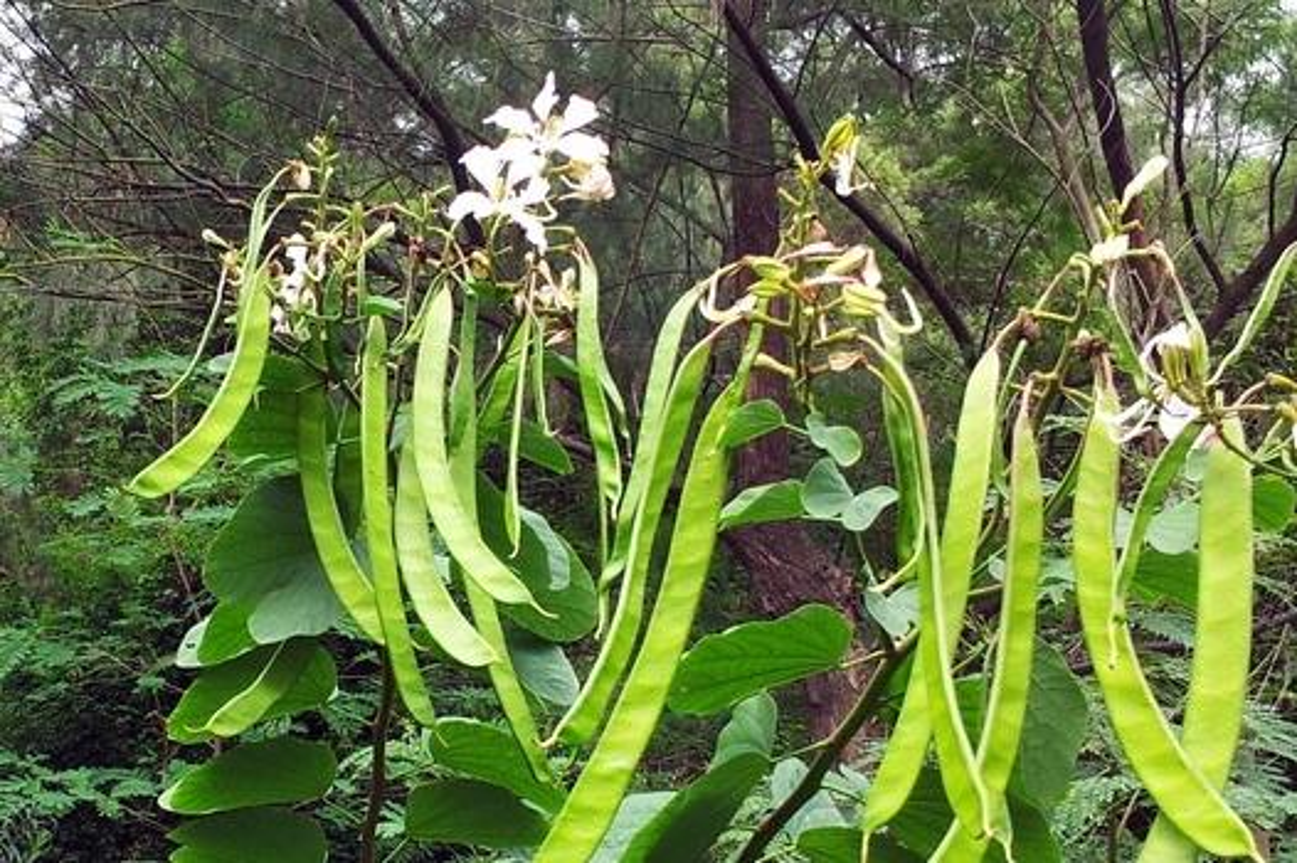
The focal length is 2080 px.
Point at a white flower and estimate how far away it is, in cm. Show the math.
Position in the image: (531, 163)
Edges: (454, 220), (597, 112)
Apparent span = √((597 − 454)² + (220 − 112)²) = 179 px
Actual span ≈ 8.0 cm
Distance from the camera = focal length × actual span / apparent span = 2080 × 8.0 / 179 = 93.0 cm
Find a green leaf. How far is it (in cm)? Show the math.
Position in the image: (758, 659)
Edges: (671, 691), (849, 625)
Apparent span = √((849 − 671)² + (691 − 625)²) = 190 px
Actual span ≈ 8.0 cm
Distance from the camera = focal length × actual span / apparent span = 2080 × 8.0 / 190 = 87.6 cm
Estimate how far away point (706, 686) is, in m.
0.884
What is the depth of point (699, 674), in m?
0.878
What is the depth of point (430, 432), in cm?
84.5
